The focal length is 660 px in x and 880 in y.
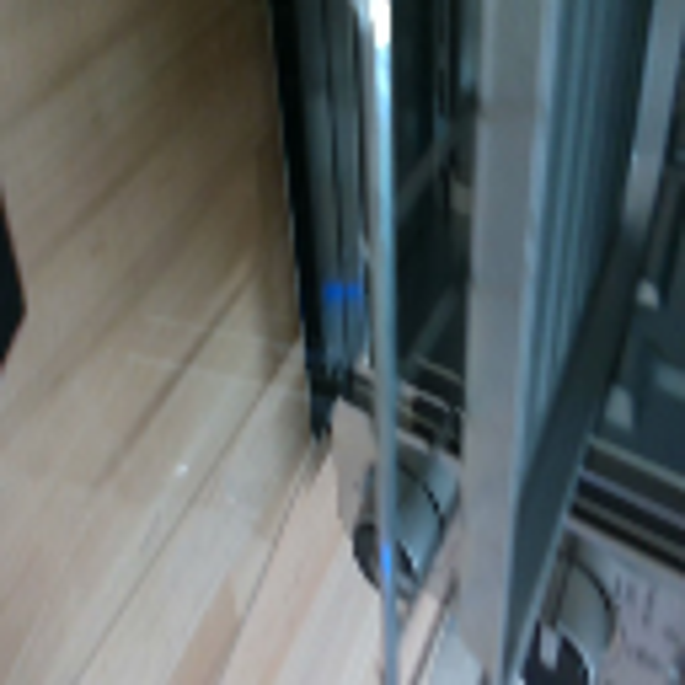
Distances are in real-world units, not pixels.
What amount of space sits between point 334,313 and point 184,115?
0.309 ft

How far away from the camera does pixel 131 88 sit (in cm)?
16.9

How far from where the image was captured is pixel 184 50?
184 millimetres

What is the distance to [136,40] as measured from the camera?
168 mm

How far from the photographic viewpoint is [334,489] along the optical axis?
345mm

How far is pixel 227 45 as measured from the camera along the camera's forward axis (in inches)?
7.86

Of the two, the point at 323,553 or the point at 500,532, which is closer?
the point at 500,532

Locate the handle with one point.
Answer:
[382,323]

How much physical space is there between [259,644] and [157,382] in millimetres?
139

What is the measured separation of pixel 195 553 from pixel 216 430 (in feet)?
0.11

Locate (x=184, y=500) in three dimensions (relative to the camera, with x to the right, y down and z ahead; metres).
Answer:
(-0.053, 0.040, 0.223)

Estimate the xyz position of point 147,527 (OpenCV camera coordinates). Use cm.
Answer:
(-6.1, 4.4, 20.8)

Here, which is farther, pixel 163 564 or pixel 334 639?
pixel 334 639

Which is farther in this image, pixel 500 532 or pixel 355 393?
pixel 355 393

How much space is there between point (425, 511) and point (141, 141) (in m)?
0.15

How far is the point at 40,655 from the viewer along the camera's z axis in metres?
0.18

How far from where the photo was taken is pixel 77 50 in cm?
15.2

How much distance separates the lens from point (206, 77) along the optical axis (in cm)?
19.3
